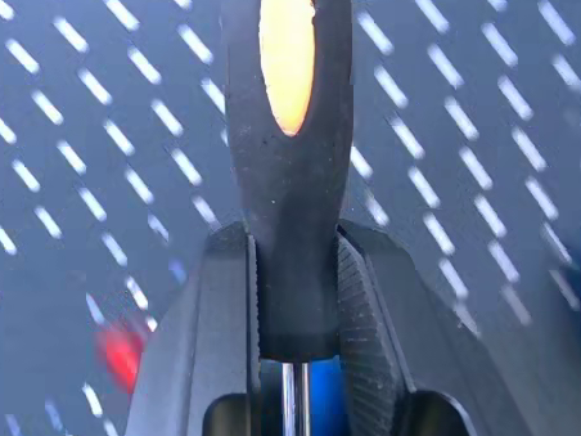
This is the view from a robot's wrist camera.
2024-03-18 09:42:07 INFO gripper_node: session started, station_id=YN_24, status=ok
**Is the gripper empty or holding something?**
The gripper is holding something between its two jaws.

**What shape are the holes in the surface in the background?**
They are short, narrow slots.

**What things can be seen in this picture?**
A black and orange screwdriver, two dark gripper jaws, a dark panel with rows of slots, and blurry red and blue objects are in view.

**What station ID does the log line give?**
YN_24

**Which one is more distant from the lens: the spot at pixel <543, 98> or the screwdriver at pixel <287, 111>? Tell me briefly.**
The spot at pixel <543, 98> is the farther one.

